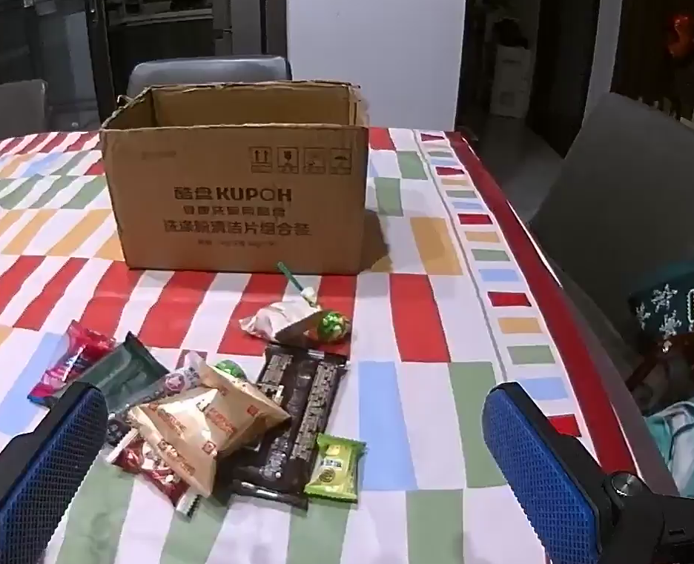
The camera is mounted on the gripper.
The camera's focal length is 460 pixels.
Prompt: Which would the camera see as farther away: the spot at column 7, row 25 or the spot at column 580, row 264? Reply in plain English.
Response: That's the spot at column 7, row 25.

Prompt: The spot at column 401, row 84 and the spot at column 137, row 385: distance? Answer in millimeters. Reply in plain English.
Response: 1425 millimetres or so.

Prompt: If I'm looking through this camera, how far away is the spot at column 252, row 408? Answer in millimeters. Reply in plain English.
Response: Somewhere near 258 millimetres.

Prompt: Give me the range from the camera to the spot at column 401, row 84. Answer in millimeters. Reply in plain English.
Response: Roughly 1460 millimetres.

